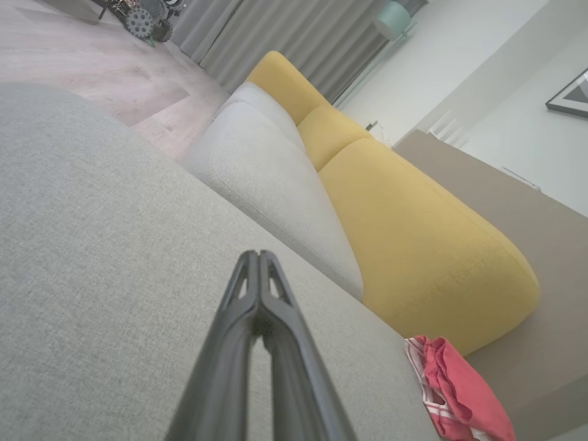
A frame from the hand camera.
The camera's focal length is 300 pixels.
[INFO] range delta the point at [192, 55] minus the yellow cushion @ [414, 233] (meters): 2.30
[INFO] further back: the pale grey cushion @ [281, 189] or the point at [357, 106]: point at [357, 106]
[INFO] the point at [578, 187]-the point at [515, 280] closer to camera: point at [515, 280]
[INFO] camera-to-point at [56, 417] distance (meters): 0.14
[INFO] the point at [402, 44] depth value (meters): 3.09
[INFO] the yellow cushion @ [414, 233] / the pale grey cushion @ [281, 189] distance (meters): 0.42
